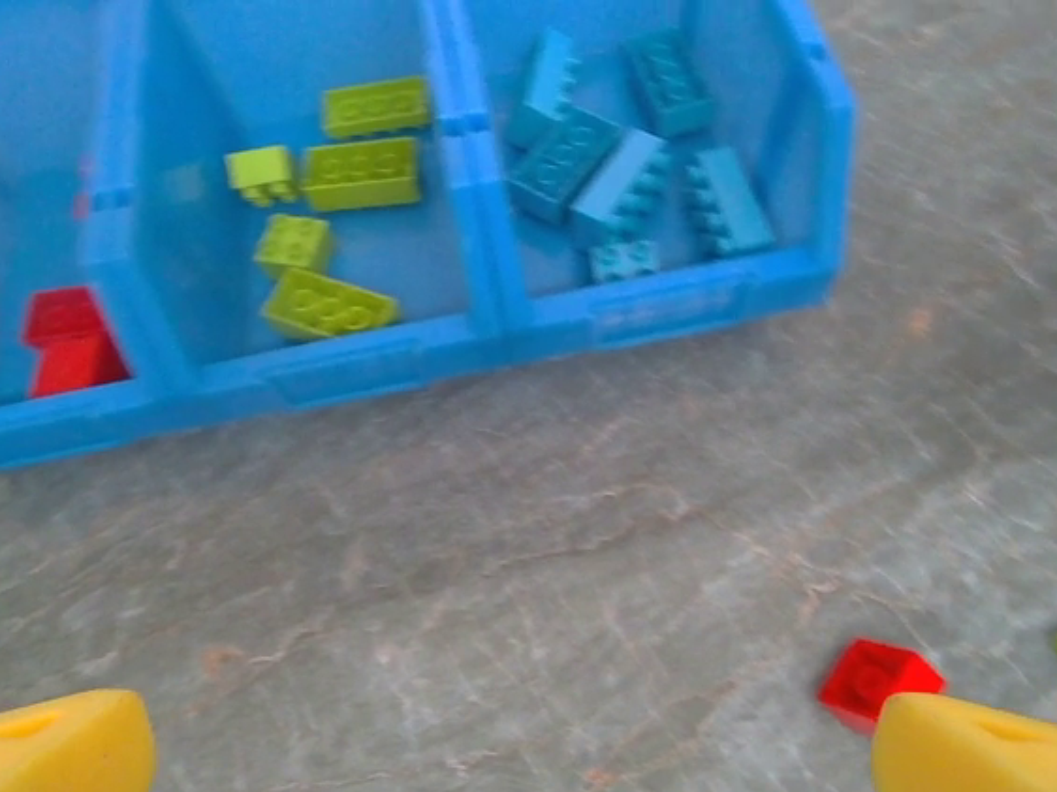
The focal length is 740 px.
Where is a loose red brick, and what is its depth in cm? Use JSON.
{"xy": [881, 680], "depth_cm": 28.3}
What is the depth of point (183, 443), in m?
0.390
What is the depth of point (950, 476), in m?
0.337
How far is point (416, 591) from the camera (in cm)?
34.5
